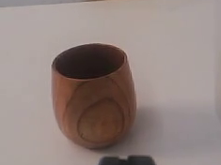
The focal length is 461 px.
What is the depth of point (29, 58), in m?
0.567
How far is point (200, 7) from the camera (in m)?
0.675
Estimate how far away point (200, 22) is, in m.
0.627
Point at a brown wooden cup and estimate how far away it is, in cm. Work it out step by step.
Pixel: (92, 95)
Endpoints: (86, 44), (101, 148)
Apparent size = √((101 - 86)² + (148 - 44)²) = 105 px
Real size ≈ 9.3 cm
Depth = focal length × real size / apparent size = 461 × 9.3 / 105 = 40.8 cm
